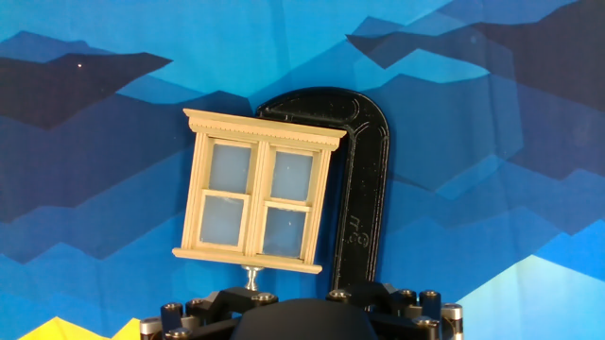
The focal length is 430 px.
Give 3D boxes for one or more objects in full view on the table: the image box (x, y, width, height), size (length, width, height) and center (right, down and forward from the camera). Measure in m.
1. black metal c-clamp: [257, 87, 132, 202]; [0.204, 0.112, 0.020]; [0.046, 0.009, 0.433] m

